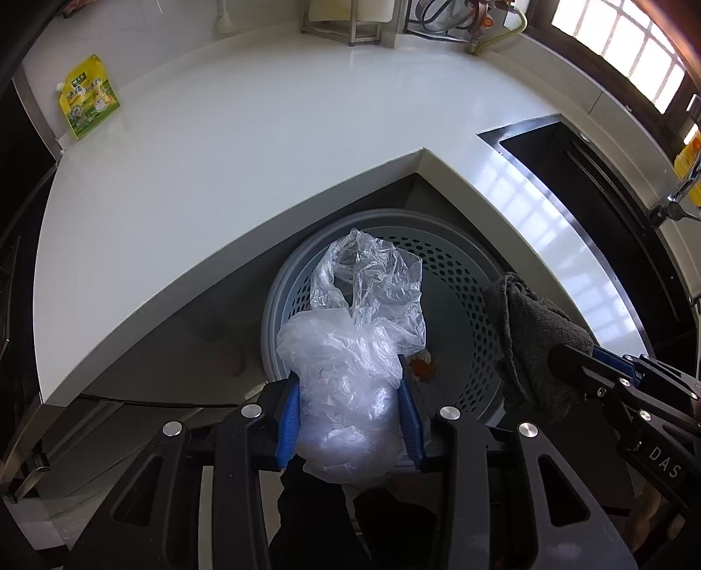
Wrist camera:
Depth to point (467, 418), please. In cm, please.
7.3 cm
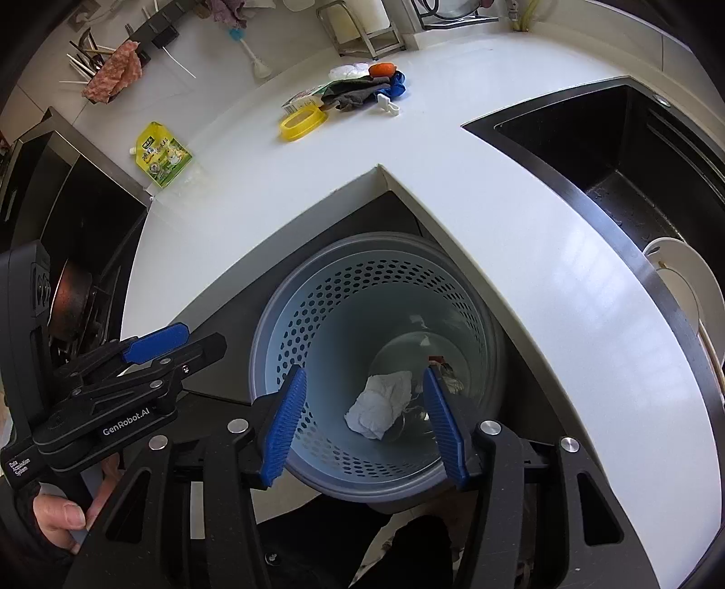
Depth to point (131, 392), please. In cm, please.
8.9 cm
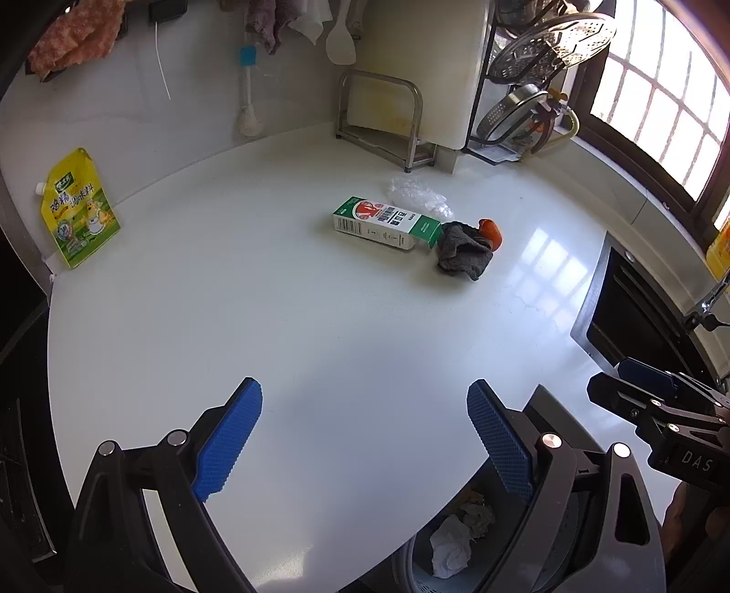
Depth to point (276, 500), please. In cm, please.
16.6 cm
